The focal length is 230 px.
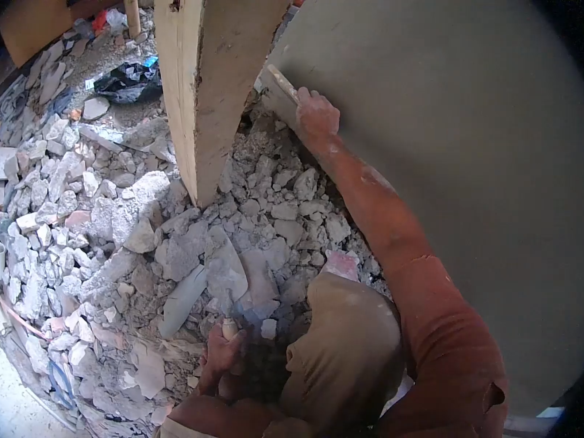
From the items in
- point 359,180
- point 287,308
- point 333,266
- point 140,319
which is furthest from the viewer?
point 333,266

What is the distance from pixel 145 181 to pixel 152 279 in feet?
0.79

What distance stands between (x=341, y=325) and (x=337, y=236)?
0.51m

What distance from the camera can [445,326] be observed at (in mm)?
174

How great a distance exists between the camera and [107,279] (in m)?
0.39

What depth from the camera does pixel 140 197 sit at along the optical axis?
44.8 centimetres

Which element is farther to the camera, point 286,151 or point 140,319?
point 286,151

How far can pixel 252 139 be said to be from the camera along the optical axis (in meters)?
0.62

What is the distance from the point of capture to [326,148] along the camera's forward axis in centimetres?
41.9

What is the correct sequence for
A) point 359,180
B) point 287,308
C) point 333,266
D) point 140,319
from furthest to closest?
point 333,266 > point 287,308 > point 140,319 > point 359,180

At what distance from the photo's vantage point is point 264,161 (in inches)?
25.04

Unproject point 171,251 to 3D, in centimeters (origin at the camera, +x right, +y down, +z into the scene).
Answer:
(-25.0, 6.8, 41.8)

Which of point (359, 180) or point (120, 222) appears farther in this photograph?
point (120, 222)

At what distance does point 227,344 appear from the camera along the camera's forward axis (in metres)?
0.39

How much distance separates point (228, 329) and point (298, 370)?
206 millimetres

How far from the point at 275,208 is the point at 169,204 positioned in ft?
0.98

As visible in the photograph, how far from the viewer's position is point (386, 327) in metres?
0.22

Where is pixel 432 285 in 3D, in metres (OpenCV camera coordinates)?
(0.169, 0.076, 0.221)

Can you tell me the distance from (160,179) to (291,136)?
16.38 inches

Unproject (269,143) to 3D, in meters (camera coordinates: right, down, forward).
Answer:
(-0.061, -0.219, 0.623)

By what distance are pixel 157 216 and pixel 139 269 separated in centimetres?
13.2

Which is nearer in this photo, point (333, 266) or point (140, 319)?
point (140, 319)

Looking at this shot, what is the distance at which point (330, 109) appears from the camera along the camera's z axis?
1.411 ft
